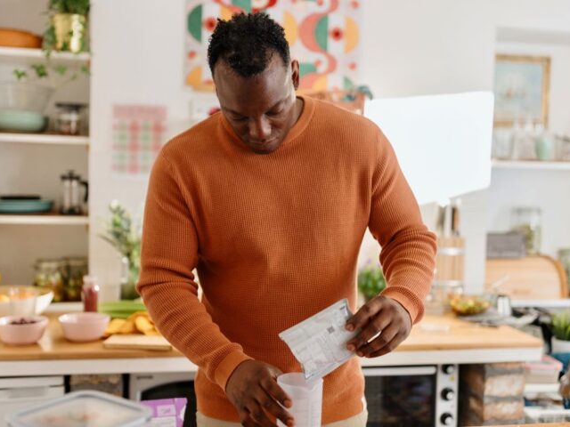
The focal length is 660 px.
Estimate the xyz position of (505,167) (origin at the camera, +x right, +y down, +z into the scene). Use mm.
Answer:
(1190, -248, 3565)

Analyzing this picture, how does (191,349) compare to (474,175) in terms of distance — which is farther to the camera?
(474,175)

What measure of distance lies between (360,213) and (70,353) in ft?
4.27

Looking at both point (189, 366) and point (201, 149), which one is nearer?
point (201, 149)

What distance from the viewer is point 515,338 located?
2629 mm

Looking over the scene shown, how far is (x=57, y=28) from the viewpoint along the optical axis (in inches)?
114

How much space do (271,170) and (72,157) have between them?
214cm

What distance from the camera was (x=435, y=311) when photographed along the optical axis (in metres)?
3.03

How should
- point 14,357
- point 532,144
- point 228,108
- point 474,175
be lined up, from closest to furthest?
point 228,108 → point 14,357 → point 474,175 → point 532,144

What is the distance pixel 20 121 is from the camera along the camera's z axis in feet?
9.71

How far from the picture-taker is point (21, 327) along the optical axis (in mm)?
2287

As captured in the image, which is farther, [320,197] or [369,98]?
[369,98]

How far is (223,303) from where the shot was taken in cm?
142

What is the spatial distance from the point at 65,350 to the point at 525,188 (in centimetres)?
261

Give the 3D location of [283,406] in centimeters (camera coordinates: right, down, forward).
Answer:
(0, 31, 106)

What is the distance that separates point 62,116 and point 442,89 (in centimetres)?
181

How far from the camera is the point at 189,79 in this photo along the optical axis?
9.96 ft

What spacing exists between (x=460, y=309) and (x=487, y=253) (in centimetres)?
55

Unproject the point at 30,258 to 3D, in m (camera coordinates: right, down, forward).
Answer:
(-1.25, 0.22, 3.27)

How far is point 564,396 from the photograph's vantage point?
1.20m

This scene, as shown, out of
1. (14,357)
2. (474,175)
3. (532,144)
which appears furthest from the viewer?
(532,144)

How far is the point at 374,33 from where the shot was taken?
3167 mm

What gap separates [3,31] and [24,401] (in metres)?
1.63
